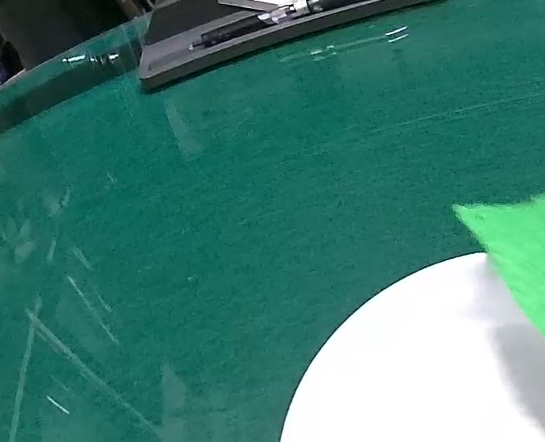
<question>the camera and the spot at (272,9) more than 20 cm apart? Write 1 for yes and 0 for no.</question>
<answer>1</answer>
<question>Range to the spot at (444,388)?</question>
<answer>15 cm</answer>
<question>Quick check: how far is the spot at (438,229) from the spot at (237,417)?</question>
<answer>11 cm</answer>
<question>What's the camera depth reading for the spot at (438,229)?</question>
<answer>23 cm</answer>
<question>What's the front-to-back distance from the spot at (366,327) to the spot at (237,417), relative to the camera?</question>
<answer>6 cm</answer>
